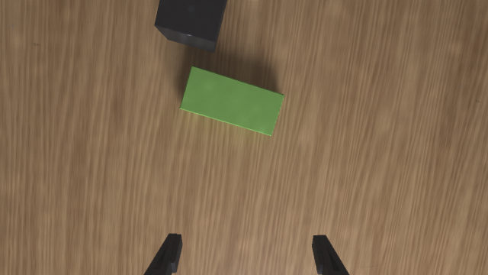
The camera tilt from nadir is 10°.
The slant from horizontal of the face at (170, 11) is 0°.
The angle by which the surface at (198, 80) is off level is 0°.
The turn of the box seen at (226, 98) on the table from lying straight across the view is 17°.
